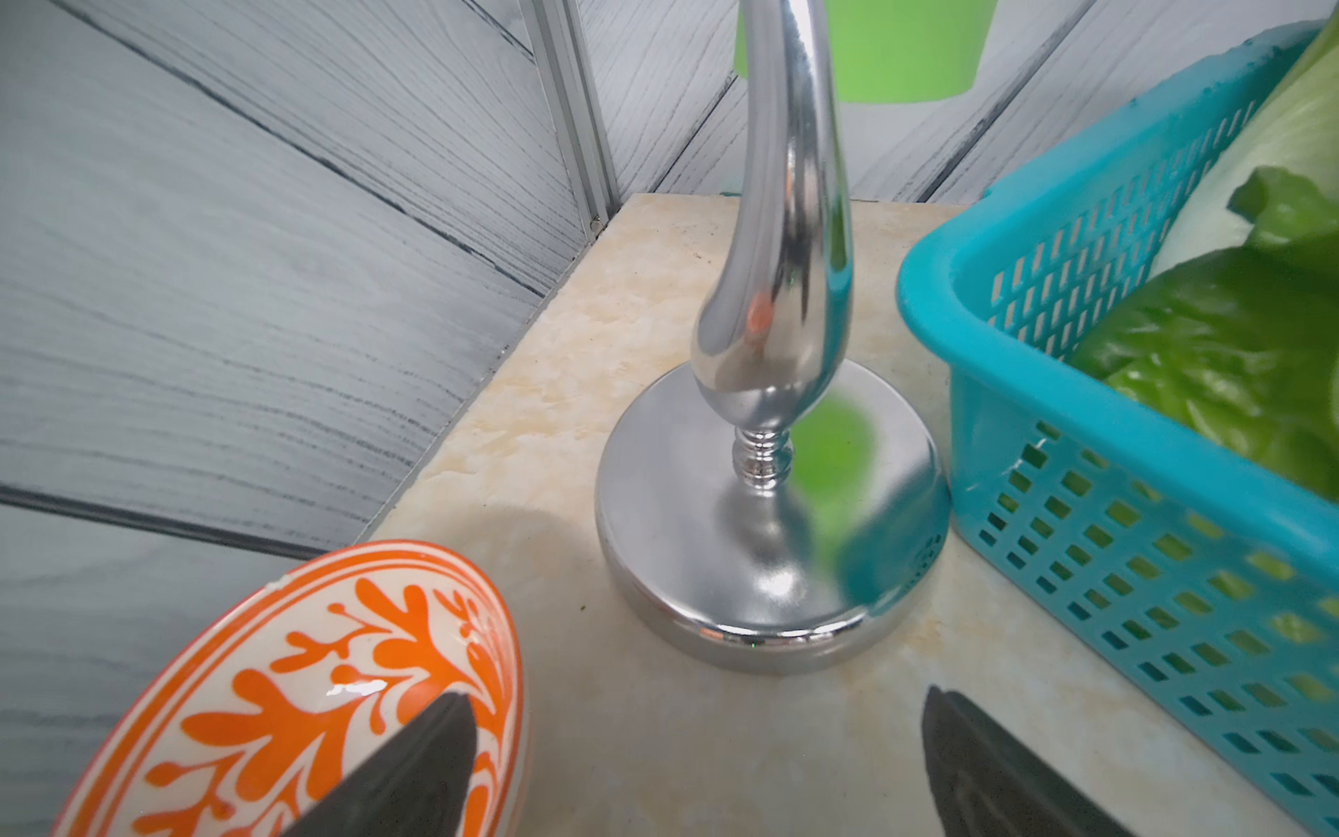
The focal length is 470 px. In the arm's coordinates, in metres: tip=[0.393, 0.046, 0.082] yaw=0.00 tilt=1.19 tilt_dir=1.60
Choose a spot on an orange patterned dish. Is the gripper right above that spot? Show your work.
Orange patterned dish: at (326, 689)
Going straight down, the gripper lands at: (708, 769)
Offset right in the image ~ -0.121 m
Offset up in the image ~ 0.019 m
Image right, in the arm's axes = (cos(yaw), sin(yaw)) = (cos(0.00), sin(0.00)) = (1.000, 0.000)
Image up, in the arm's axes = (-sin(yaw), cos(yaw)) = (0.000, 1.000)
Move = offset right * image right + offset up * image up = -0.121 * (1.000, 0.000) + 0.019 * (0.000, 1.000) = (-0.121, 0.019) m
Target = tip + move = (0.393, 0.046) + (-0.121, 0.019) = (0.272, 0.065) m
Distance to move = sqrt((-0.121)**2 + 0.019**2) = 0.122 m
Lined up (within 0.02 m)? 0.122 >= 0.02, so no
